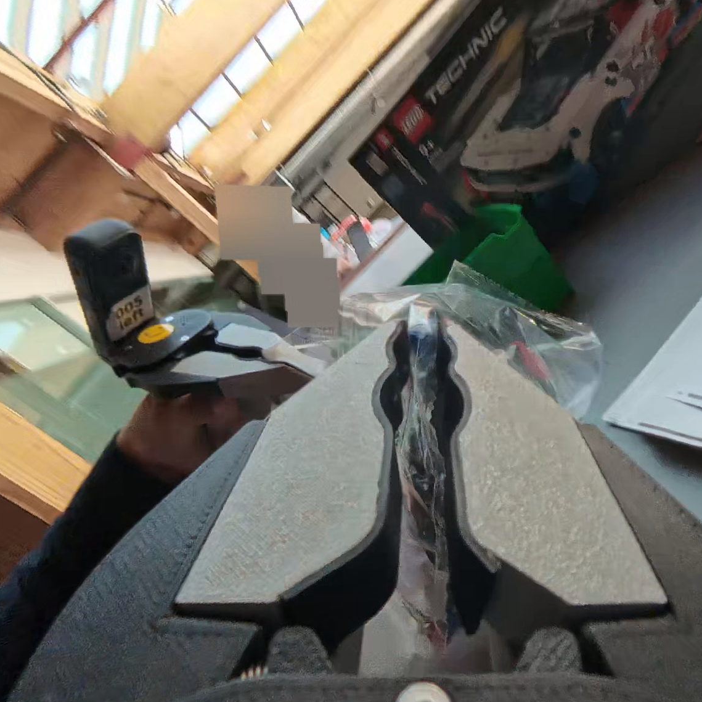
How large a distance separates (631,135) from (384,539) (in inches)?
23.27

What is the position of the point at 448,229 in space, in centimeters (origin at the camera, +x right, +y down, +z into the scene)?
(14.2, -15.8, 65.5)

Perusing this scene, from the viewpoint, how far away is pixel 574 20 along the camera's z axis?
480 mm

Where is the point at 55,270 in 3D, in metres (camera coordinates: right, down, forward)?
(-2.591, -0.695, 5.080)

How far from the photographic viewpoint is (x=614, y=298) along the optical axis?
0.40m

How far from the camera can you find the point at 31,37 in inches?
205.33

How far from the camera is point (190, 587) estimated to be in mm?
68

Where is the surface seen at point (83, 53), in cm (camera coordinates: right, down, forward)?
(-243.1, -280.5, 537.6)

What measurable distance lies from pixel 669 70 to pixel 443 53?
0.761 feet

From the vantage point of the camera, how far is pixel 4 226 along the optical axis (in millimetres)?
5126

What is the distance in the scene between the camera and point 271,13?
486.7cm

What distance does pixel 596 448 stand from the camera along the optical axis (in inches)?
3.25

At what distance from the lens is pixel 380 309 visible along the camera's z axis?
0.17m

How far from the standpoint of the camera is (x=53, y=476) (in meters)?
0.89
